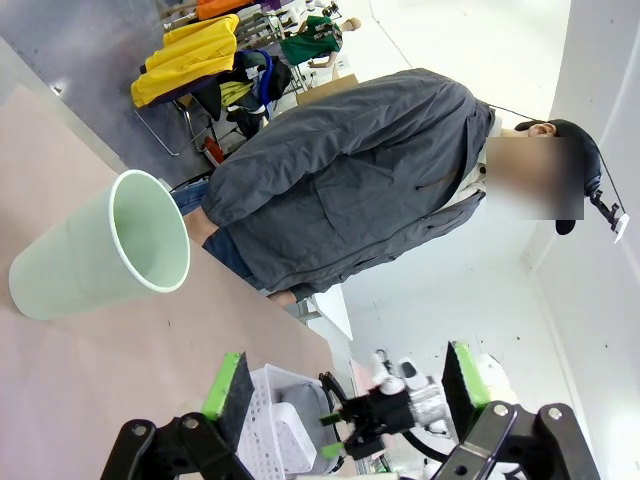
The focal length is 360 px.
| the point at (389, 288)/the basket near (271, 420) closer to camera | the basket near (271, 420) |
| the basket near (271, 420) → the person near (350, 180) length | 0.46 m |
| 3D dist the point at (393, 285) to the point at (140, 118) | 2.86 m |
